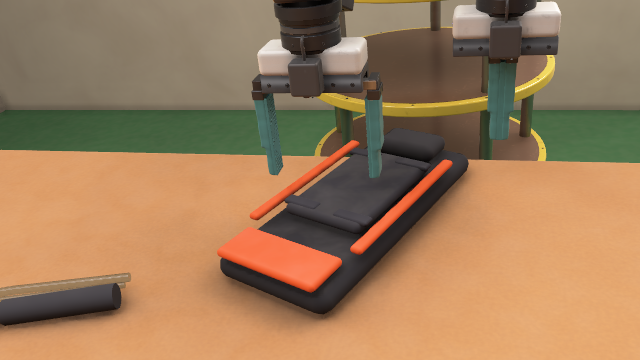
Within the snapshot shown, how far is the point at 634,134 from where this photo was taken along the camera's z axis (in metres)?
2.42

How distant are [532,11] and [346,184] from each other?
28.3 cm

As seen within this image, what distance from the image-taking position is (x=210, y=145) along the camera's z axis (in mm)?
2740

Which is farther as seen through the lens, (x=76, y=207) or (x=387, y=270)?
(x=76, y=207)

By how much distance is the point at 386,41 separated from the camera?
1571 mm

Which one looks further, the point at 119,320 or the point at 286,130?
the point at 286,130

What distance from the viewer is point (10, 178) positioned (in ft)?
3.09

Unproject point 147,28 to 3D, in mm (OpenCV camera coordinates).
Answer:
(-873, -767, 2996)

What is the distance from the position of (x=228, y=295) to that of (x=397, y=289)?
0.18 m

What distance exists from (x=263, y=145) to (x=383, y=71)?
0.74m

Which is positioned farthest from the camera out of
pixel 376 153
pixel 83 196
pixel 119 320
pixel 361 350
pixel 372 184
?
pixel 83 196

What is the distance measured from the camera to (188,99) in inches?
123.75

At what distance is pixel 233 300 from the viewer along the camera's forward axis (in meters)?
0.62

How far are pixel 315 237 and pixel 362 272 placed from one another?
0.07 m

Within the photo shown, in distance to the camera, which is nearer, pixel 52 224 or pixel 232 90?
pixel 52 224

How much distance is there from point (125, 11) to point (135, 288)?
263.0 centimetres

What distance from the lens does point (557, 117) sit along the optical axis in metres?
2.64

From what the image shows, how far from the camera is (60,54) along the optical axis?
319.5 centimetres

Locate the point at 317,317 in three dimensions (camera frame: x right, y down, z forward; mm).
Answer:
(-2, 137, 588)

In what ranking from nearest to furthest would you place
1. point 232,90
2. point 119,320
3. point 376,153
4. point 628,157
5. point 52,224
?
1. point 119,320
2. point 376,153
3. point 52,224
4. point 628,157
5. point 232,90

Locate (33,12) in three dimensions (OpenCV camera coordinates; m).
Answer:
(-1.505, -0.880, 3.107)

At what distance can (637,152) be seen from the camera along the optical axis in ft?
7.51

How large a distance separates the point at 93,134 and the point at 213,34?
0.80 meters
